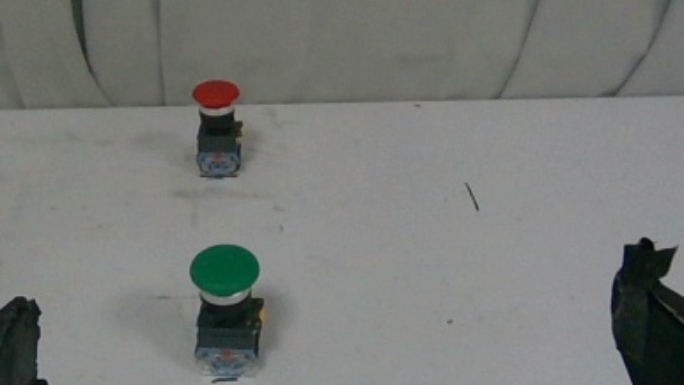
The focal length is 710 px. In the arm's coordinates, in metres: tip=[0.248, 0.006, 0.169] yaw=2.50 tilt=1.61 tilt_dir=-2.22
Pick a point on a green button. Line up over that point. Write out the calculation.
Green button: pixel (224, 270)
Going straight down, the gripper lands: below the image
Offset right in the image ≈ -0.022 m
Offset up in the image ≈ 0.225 m
Image right, in the arm's axes = (cos(yaw), sin(yaw)) = (cos(2.50), sin(2.50)) = (-0.801, 0.598)
Image up, in the arm's axes = (-sin(yaw), cos(yaw)) = (-0.598, -0.801)
Move = offset right × image right + offset up × image up = -0.022 × (-0.801, 0.598) + 0.225 × (-0.598, -0.801) = (-0.117, -0.193) m
New position = tip + move = (0.248, 0.006) + (-0.117, -0.193) = (0.131, -0.187) m
Length of the move = √((-0.117)² + (-0.193)²) = 0.226 m
Lined up to begin with (within 0.02 m)? 0.226 ≥ 0.02, so no
